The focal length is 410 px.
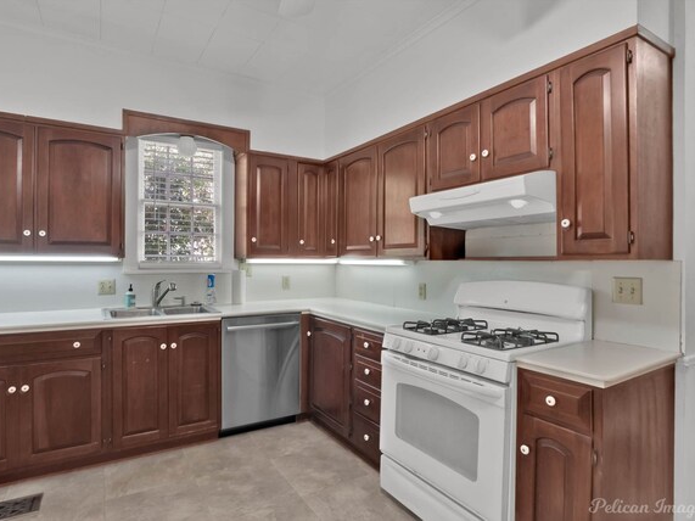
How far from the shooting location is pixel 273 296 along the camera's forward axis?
3.76 m

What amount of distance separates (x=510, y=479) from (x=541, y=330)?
30.9 inches

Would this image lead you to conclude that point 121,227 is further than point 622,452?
Yes

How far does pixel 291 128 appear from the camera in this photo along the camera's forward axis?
3774mm

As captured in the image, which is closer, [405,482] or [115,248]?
[405,482]

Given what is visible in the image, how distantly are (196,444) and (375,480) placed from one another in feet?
4.27

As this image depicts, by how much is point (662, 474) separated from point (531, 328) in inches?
30.9

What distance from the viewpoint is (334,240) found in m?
3.69

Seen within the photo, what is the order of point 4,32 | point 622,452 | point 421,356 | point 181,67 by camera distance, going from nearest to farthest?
point 622,452 < point 421,356 < point 4,32 < point 181,67

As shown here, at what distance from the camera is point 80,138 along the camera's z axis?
9.24ft

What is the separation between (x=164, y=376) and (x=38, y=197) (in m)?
1.45

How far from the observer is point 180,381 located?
111 inches

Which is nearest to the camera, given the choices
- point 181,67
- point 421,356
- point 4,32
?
point 421,356

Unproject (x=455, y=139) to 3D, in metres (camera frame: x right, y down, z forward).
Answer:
(0.64, -0.71, 2.45)

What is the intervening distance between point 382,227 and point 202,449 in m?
2.02

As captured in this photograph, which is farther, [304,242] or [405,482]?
[304,242]

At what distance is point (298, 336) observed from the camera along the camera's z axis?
325cm

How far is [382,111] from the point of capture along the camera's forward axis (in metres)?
3.19

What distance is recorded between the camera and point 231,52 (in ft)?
10.2

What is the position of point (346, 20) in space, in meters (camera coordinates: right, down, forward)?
(-0.01, -1.56, 2.67)

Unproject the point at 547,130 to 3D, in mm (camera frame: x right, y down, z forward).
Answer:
(939, -611, 1977)

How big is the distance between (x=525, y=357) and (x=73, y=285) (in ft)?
9.90

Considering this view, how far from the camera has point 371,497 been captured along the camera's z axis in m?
2.31
